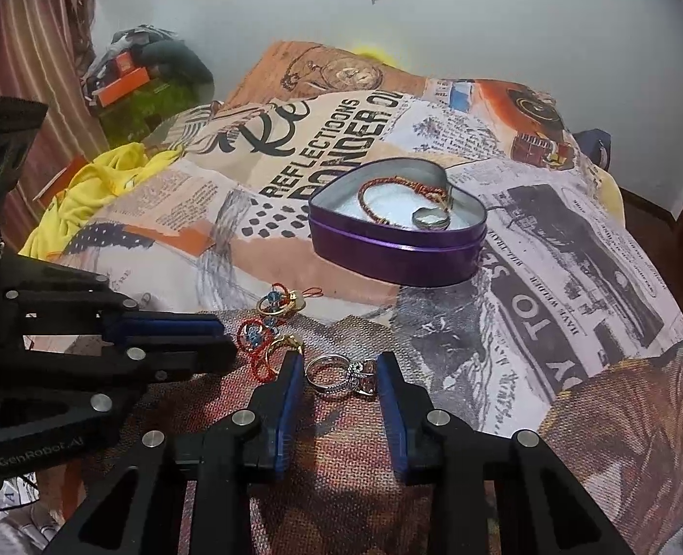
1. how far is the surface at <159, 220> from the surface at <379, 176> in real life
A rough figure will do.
6 inches.
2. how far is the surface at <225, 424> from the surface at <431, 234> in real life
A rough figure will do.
5 inches.
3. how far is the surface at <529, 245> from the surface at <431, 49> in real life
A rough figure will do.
53 inches.
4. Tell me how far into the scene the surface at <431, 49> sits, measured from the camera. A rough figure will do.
40 inches.
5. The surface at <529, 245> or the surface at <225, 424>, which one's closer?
The surface at <225, 424>.
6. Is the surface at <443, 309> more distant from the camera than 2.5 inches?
Yep.
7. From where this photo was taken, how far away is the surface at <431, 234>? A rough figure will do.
5 inches.
